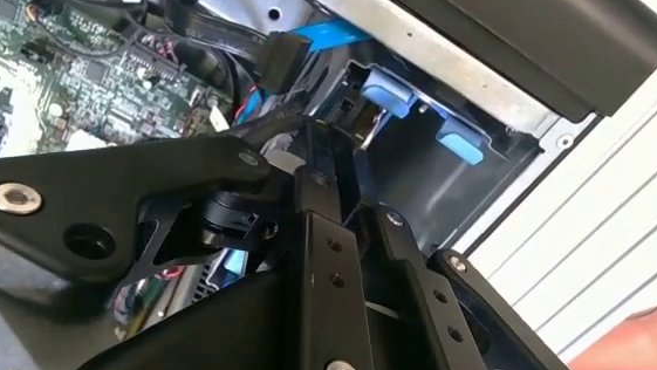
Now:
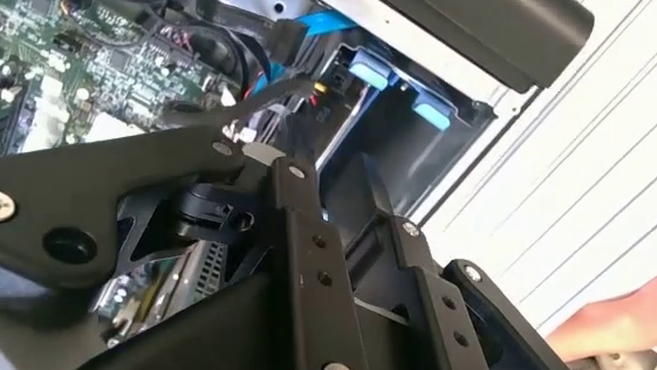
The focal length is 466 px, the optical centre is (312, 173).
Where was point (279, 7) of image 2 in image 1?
[274, 14]
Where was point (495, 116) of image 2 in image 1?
[541, 150]
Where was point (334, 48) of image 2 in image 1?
[341, 66]
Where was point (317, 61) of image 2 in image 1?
[319, 79]
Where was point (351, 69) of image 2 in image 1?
[364, 92]
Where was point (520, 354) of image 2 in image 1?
on the gripper
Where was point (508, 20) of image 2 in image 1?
[563, 32]
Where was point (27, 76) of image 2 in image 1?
out of view
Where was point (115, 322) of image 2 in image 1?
hidden
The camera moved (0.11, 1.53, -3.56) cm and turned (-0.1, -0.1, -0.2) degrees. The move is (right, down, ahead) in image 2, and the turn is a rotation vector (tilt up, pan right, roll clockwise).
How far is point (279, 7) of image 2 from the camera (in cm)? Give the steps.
In image 1: (274, 14)
Lens distortion: small
Corrected for the turn = (274, 14) rotated by (0.1, 0.1, 0.2) degrees = (275, 13)
Parallax in y = 13 - 7 = 6 px, too small to triangulate
Depth by eye: about 23.8 cm
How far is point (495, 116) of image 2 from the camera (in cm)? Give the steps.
In image 1: (541, 150)
Lens distortion: small
Corrected for the turn = (541, 150) rotated by (0.1, 0.1, 0.2) degrees = (542, 150)
Parallax in x = 542 - 495 = 47 px
Pixels from centre = 542 - 312 = 230 px
Depth = (focal length * move right - pixels from centre * move ahead) / parallax = (466 * 0.11 - 230 * (-3.56)) / 47 = (51.26 - (-818.8)) / 47 = 870.06 / 47 = 18.5 cm
